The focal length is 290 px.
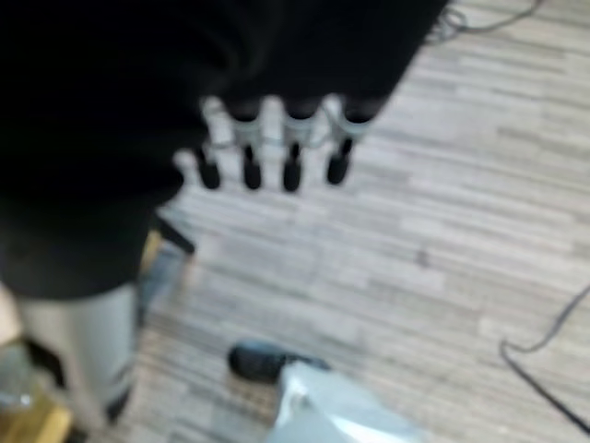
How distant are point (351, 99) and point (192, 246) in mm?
564

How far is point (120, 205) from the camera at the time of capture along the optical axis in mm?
67

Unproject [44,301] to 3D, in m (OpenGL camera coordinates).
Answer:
(-0.064, -0.018, -0.079)

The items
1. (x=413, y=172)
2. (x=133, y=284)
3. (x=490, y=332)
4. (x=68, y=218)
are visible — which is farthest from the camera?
(x=413, y=172)

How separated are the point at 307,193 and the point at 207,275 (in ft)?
0.927

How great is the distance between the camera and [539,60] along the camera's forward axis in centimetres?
73.7

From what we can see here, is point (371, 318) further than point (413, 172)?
No

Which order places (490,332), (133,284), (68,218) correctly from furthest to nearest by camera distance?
(490,332) → (133,284) → (68,218)

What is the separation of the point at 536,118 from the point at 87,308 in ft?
3.043

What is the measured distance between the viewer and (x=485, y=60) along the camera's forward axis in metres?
0.755

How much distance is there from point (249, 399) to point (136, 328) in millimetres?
259

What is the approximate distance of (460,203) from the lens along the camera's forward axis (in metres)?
0.621

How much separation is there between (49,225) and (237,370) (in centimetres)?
51.7

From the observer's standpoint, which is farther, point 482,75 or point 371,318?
point 482,75

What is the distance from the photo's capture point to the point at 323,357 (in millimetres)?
532

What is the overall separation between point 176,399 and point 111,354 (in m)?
0.514

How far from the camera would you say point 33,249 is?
0.068 m

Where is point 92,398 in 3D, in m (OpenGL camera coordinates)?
(-0.070, -0.060, -0.108)

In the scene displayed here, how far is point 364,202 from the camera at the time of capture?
25.24 inches

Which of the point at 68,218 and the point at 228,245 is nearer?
the point at 68,218

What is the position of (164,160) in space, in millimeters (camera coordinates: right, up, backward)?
(-26, 17, -66)

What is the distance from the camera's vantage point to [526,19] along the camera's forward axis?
2.607 feet

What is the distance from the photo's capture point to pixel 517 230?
0.591 meters
